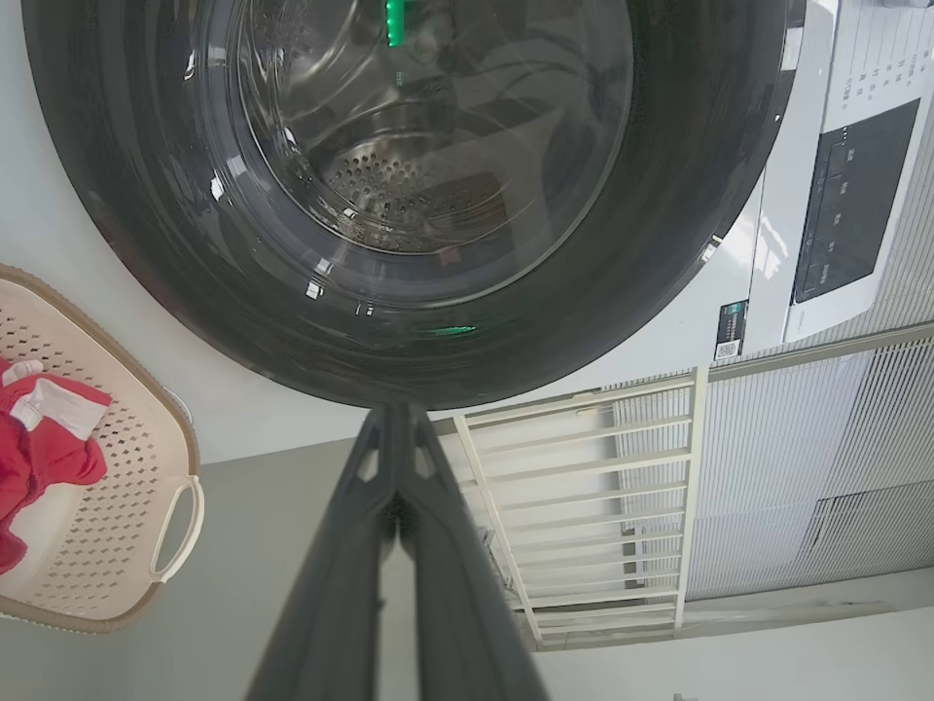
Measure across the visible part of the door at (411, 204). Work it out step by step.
True span: about 52.6 cm
Opposite edges: (84, 204), (743, 204)
Span in the image = 743 - 84 = 659 px
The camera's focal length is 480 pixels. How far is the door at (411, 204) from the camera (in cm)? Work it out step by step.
Distance from the camera = focal length * true span / span in the image = 480 * 52.6 / 659 = 38.3 cm
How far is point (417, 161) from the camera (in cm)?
43.6
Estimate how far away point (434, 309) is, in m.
0.470
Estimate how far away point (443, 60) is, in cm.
39.0
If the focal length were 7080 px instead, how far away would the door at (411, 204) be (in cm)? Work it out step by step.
Distance from the camera = focal length * true span / span in the image = 7080 * 52.6 / 659 = 565.1 cm
